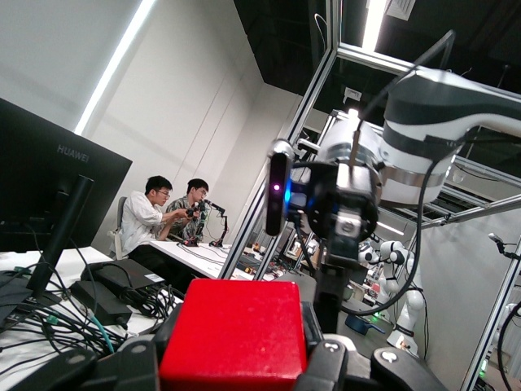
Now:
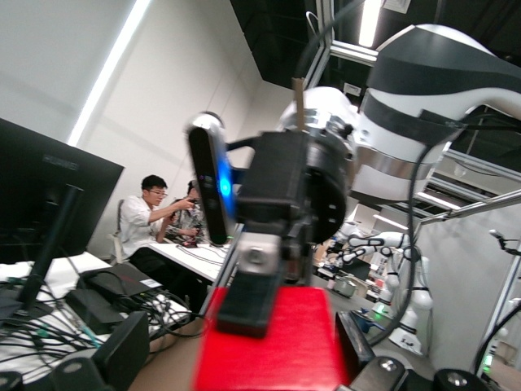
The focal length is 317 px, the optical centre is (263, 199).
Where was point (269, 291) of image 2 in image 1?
moved
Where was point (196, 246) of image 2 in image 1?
[196, 245]
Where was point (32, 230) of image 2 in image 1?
[43, 219]
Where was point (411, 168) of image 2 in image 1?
moved
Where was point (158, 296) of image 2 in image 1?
[162, 291]
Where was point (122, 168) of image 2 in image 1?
[131, 162]
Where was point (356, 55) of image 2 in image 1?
[360, 57]
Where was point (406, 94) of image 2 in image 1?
moved
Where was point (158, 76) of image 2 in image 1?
[161, 75]
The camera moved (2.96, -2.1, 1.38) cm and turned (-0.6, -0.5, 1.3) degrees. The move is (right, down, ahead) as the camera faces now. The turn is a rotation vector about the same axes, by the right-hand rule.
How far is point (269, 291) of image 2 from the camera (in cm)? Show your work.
Match in image 1: it moved, so can't triangulate
Depth by eye ≈ 14.0 cm
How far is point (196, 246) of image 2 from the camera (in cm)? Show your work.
Match in image 1: (196, 245)
Lens distortion: small
With the camera's turn undone = (196, 245) rotated by (0.6, 0.5, -1.3) degrees = (200, 243)
Disparity in x = 200 - 196 = 4 px, too small to triangulate
Depth by eye ≈ 255.0 cm
